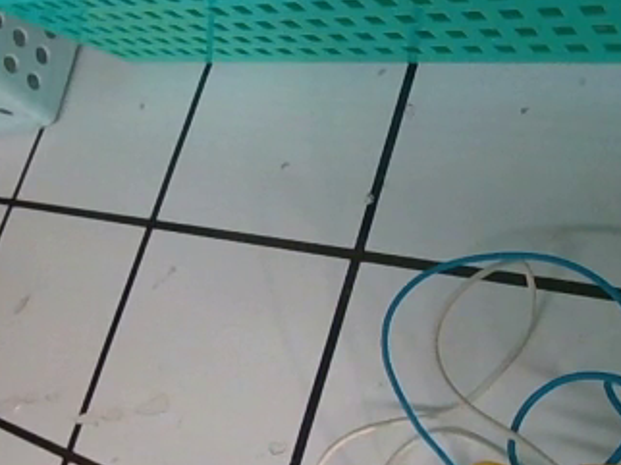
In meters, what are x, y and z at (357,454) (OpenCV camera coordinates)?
(0.014, 0.069, 0.240)

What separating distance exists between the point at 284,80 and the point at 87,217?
11.0 centimetres

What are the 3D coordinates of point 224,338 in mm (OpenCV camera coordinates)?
(-32, 39, 280)

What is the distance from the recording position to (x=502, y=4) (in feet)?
0.690

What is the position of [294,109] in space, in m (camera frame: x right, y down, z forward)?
(-0.007, -0.049, 0.304)

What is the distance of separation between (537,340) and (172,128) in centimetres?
18.2

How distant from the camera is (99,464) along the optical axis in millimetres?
285

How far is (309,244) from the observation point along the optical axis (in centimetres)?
27.7

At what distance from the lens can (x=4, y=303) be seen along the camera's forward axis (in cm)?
34.7

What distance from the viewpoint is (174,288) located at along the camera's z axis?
11.79 inches

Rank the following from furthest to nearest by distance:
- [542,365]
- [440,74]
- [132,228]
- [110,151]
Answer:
[110,151]
[132,228]
[440,74]
[542,365]

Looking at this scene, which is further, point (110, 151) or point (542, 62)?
point (110, 151)

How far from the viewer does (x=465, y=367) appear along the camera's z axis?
0.768ft

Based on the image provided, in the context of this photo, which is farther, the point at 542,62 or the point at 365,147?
the point at 365,147

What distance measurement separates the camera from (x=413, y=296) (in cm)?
25.1

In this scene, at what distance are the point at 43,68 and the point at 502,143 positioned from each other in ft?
0.752

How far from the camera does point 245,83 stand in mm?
322

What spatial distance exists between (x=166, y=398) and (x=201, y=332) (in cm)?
2.8

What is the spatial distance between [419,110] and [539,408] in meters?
0.110

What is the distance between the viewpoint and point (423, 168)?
0.267 metres

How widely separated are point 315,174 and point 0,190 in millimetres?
187

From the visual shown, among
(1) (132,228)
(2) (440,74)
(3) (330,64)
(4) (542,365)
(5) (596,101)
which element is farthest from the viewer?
(1) (132,228)

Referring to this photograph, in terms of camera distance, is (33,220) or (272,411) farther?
(33,220)
